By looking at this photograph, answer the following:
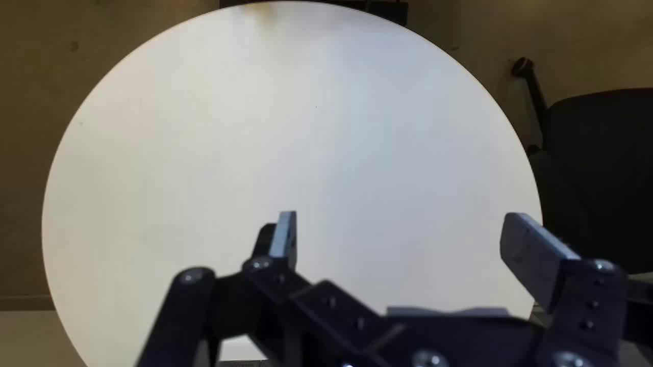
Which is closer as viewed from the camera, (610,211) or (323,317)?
(323,317)

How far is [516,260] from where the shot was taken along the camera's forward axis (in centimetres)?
15.1

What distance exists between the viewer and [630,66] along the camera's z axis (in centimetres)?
130.1

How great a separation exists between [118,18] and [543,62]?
143.8 centimetres

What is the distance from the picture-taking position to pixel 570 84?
1314 mm

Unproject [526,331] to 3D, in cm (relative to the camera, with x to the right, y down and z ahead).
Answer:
(4.9, 3.6, 9.2)

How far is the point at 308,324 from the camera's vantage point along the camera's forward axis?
0.09m

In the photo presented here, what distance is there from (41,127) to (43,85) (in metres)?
0.14

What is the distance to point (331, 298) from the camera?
0.09m

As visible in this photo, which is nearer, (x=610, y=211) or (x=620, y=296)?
(x=620, y=296)

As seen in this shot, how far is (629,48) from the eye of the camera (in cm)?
128.9

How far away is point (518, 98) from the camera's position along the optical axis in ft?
4.34

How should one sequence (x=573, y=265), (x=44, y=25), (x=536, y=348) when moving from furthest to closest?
(x=44, y=25) → (x=573, y=265) → (x=536, y=348)

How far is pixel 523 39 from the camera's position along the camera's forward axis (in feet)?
4.21

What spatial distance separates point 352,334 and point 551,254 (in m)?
0.09

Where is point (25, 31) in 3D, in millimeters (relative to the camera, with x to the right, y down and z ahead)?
(-989, -505, 1232)

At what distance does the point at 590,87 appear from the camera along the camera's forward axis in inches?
51.85

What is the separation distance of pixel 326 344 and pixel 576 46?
1561 mm

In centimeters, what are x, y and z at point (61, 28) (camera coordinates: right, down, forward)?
(-87.1, -51.4, 123.1)

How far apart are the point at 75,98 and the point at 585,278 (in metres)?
1.53

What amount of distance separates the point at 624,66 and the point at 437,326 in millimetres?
1634

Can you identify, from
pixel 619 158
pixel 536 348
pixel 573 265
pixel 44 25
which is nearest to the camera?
pixel 536 348

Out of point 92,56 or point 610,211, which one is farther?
point 92,56
